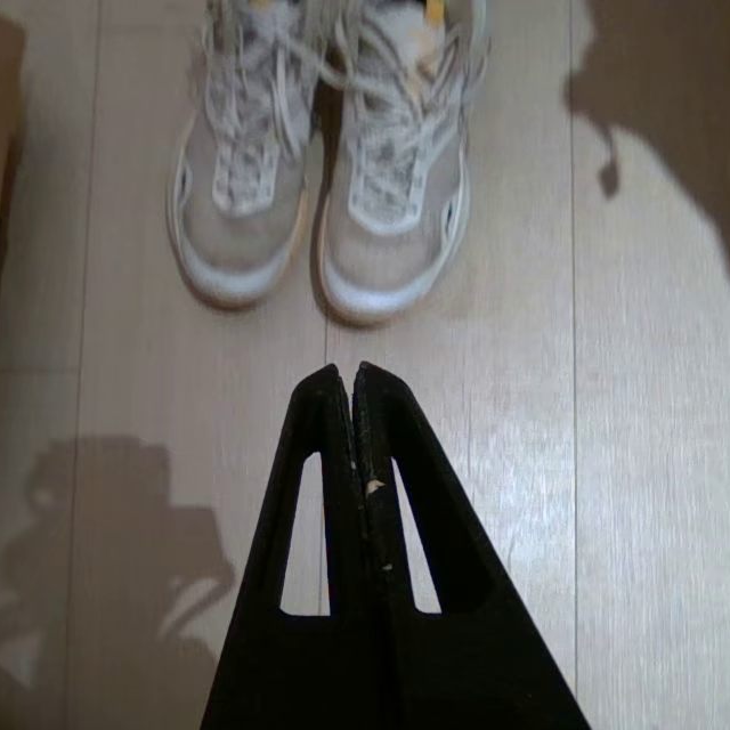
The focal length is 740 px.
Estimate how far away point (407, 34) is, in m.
0.52
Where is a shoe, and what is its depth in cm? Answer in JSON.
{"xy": [414, 41], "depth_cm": 51.8}
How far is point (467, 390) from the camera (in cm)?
60.2
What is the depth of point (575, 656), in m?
0.58
